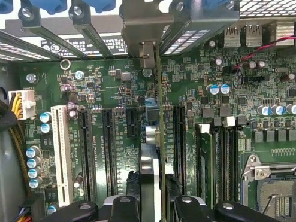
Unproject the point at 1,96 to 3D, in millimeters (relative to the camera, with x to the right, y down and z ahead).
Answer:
(-118, -12, 186)

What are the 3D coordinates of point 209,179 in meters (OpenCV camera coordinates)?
(0.054, 0.060, 0.210)

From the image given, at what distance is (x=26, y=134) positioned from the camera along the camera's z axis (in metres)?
0.202

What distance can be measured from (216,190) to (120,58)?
146 millimetres

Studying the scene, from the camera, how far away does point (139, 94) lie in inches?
8.10

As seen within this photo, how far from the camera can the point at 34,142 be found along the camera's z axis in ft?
0.665

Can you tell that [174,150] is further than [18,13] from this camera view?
Yes

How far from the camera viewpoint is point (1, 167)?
0.179 meters

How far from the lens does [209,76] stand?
0.208m

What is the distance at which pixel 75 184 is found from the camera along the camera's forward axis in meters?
0.200

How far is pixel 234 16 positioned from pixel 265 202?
189mm

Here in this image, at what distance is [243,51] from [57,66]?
6.35 inches

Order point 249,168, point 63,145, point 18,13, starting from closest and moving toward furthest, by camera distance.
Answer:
1. point 18,13
2. point 63,145
3. point 249,168

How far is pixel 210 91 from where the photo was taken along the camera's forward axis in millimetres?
203

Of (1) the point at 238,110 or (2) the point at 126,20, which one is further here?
(1) the point at 238,110

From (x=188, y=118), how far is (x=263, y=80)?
0.231ft

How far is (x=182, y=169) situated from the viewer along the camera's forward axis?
0.212 meters

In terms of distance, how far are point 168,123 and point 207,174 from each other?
5.7 centimetres

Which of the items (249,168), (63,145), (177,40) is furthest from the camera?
(249,168)

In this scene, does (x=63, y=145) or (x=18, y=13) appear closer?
(x=18, y=13)

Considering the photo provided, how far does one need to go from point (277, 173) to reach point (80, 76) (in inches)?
7.80

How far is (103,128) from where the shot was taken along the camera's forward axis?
207mm

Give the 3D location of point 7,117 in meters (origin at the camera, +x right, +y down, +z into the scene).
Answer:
(-0.098, 0.004, 0.159)
